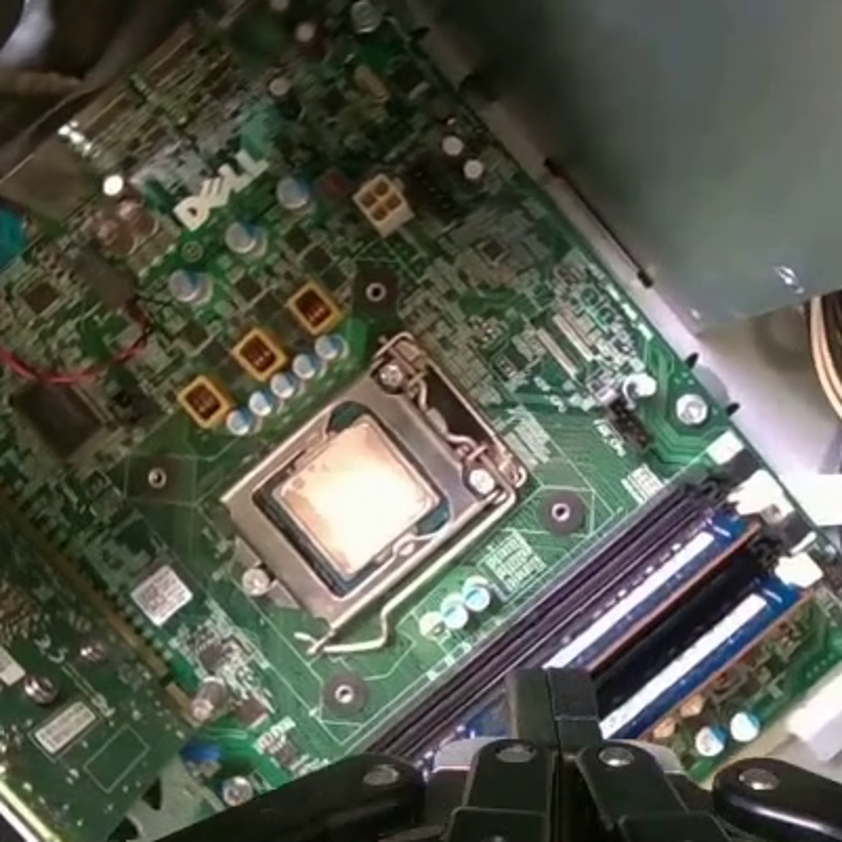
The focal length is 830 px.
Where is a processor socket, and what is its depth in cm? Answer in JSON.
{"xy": [397, 477], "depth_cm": 21.2}
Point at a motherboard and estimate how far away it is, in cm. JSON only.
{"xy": [322, 441], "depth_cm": 21.2}
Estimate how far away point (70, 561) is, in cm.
21.6
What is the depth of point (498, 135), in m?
0.219
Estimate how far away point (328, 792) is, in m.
0.102
